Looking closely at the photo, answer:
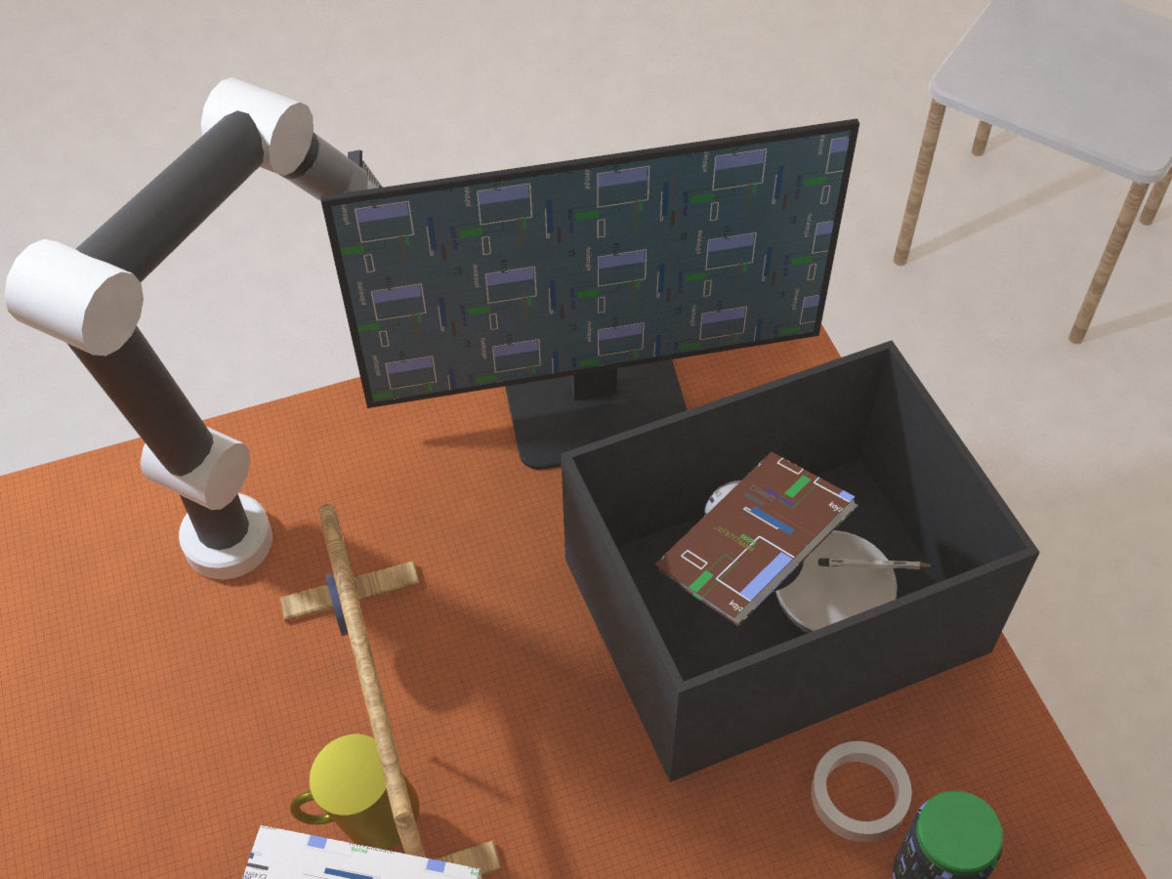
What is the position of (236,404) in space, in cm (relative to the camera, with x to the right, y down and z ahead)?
(-66.7, -6.6, 273.5)

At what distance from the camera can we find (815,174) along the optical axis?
1.559 metres

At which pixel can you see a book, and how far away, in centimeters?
[755, 537], 147.7 centimeters

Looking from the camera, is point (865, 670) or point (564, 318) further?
point (564, 318)

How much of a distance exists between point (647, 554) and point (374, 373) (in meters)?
0.386

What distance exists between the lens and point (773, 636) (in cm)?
163.4

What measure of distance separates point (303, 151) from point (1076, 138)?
150.0cm

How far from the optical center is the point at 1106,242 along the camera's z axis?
116.38 inches

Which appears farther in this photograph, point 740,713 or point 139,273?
point 740,713

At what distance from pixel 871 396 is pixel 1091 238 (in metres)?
1.525

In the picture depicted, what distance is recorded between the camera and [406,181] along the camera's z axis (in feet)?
10.105

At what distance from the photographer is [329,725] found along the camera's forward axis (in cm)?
157.9

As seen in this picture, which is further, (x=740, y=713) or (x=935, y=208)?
(x=935, y=208)

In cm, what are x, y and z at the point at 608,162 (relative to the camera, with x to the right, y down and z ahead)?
(2.4, -28.7, 148.6)

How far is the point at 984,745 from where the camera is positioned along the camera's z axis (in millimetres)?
1557

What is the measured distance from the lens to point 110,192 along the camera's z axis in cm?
306.8

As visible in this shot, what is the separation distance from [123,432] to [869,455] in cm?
154.8

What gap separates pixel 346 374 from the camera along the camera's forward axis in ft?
9.103
